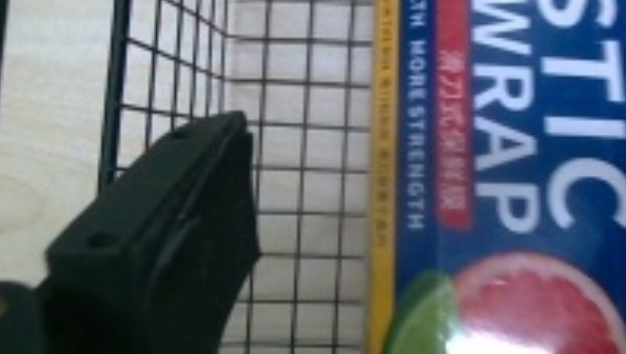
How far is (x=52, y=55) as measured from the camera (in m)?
0.222

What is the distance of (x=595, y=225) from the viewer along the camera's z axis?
9.9 centimetres

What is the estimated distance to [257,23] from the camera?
211 millimetres

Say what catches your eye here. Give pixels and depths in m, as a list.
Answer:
- blue plastic food wrap box [529, 83]: 0.105 m

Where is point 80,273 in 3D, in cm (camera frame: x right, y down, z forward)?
(-2.0, 0.8, 6.7)

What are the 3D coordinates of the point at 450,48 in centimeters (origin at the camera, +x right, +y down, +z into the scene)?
(2.2, -2.1, 10.7)

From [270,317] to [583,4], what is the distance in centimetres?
13.9

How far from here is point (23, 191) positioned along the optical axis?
22.3 cm

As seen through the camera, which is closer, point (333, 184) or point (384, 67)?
point (384, 67)

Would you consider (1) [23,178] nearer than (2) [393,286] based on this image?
No

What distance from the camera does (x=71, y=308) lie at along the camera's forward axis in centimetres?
6.9

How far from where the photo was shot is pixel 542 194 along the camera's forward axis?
10.1cm

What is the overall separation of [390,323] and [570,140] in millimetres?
39

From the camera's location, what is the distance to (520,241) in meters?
0.099

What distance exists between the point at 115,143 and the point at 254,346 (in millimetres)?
95

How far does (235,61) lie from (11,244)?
86mm

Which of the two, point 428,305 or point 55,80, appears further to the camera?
point 55,80

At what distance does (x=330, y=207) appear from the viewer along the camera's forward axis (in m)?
0.211
